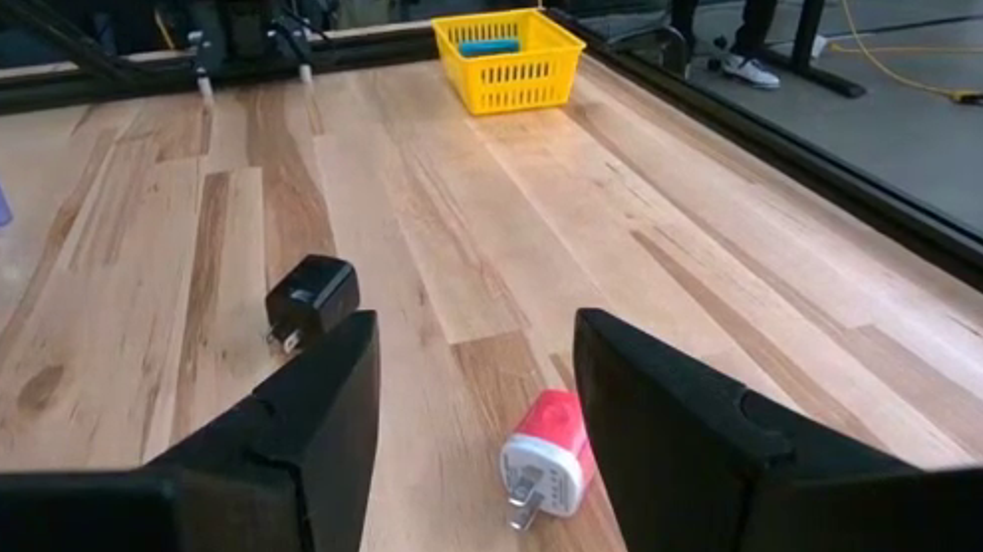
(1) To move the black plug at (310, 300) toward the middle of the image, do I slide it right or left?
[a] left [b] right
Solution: [b] right
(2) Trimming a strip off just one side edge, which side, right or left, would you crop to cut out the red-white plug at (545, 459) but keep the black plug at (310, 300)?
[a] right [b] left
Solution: [a] right
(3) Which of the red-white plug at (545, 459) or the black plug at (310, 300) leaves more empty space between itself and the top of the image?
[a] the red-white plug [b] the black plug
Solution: [a] the red-white plug
